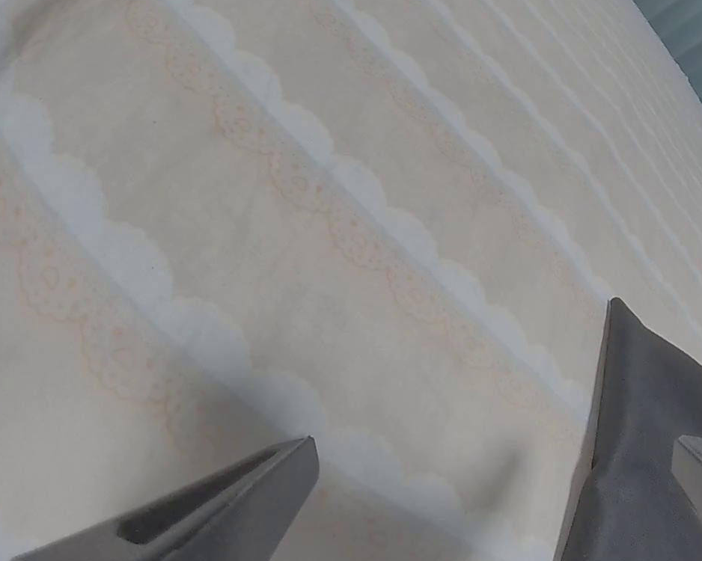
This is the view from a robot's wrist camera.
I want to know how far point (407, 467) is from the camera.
12.2 centimetres
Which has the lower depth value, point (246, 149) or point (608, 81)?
point (246, 149)
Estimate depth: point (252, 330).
11.9 centimetres
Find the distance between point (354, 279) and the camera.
13.9 centimetres
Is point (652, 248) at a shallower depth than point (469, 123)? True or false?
false
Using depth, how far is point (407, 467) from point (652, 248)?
27.0 centimetres
